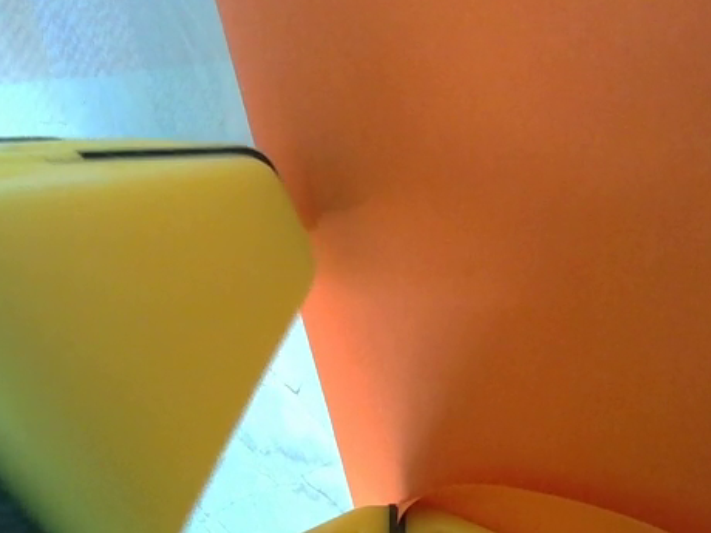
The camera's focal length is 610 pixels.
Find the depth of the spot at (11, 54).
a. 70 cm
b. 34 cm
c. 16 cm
c
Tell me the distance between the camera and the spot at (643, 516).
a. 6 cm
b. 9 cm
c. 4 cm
a
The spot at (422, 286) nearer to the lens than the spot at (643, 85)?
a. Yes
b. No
b
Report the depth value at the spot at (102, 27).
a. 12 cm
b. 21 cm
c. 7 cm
a
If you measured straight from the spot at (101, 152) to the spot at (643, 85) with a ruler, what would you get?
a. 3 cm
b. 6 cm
b
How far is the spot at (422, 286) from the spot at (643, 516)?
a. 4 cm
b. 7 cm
a
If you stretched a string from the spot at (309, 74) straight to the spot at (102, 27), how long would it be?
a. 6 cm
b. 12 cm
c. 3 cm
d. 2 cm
a
